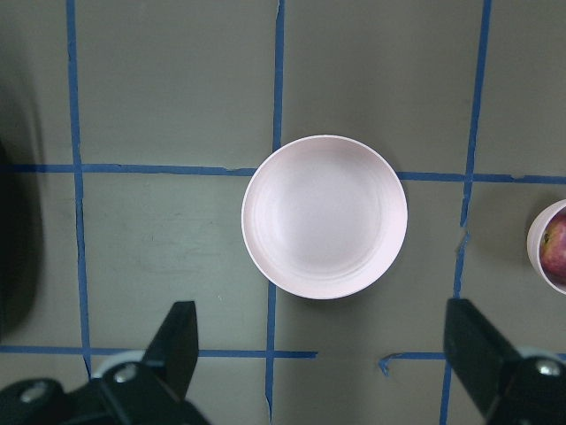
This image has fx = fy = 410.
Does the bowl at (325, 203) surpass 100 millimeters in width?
yes

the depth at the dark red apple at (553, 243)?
The depth is 489 millimeters.

